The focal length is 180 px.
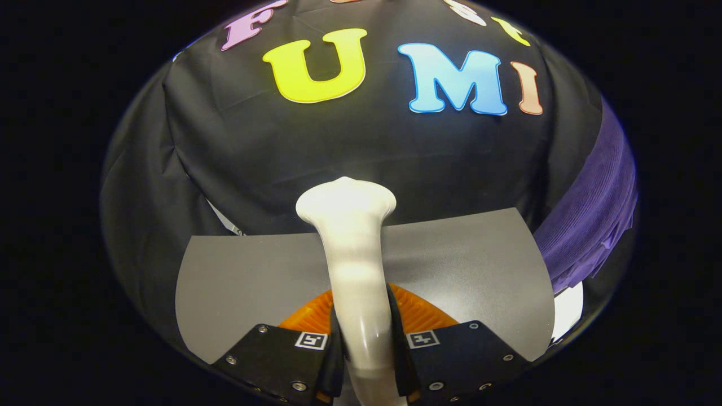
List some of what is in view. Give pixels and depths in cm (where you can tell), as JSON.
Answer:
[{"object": "purple garment", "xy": [592, 220]}, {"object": "white garment steamer", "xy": [352, 248]}, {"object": "black cloth wall", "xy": [282, 146], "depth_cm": 53.4}, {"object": "grey mat", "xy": [468, 259], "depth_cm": 16.8}]

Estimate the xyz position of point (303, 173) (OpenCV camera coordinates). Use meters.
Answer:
(-0.222, -0.147, 0.612)

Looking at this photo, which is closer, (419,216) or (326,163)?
(326,163)

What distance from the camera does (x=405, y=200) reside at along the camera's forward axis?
724 mm

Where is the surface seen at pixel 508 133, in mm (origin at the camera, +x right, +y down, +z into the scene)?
(546, -337, 493)

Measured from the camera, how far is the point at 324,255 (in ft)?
0.628

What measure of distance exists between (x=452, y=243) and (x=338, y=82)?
0.559 m

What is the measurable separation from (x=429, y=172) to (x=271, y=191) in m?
0.598

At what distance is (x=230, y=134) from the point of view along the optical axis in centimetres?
44.6

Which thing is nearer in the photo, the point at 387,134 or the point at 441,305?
the point at 441,305

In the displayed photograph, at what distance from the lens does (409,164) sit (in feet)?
2.042

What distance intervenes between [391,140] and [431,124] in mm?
151

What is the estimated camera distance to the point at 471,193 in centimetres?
70.1

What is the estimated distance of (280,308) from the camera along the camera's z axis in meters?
0.151

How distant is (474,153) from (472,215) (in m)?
0.516

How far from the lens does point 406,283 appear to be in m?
0.162

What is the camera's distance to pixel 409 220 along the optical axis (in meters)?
0.791
